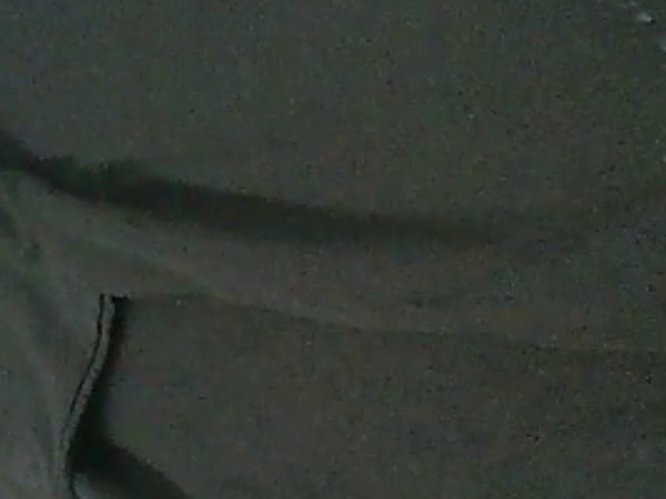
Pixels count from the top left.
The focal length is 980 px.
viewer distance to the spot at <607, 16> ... 0.203 m
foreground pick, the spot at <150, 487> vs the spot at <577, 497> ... the spot at <577, 497>
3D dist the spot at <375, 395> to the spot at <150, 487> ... 0.114 m
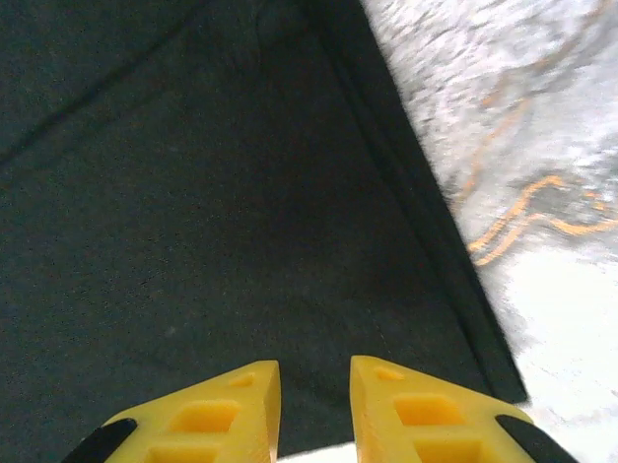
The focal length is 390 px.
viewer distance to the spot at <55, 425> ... 0.163 m
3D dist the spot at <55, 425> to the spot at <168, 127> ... 0.141 m
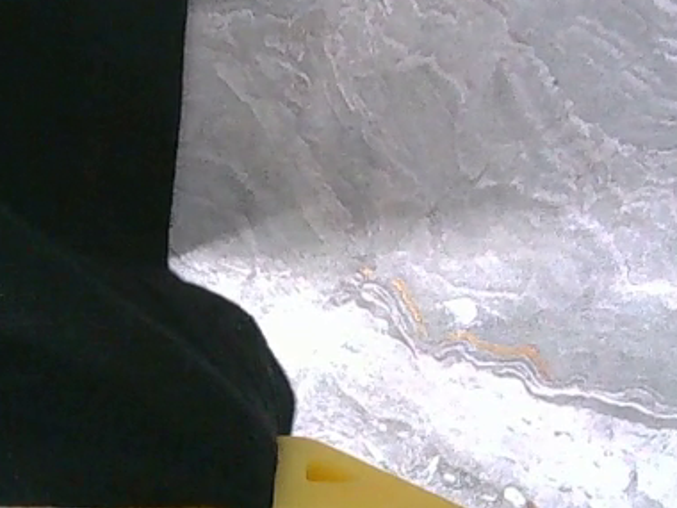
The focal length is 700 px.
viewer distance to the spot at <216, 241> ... 0.136 m
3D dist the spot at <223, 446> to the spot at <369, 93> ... 0.075 m
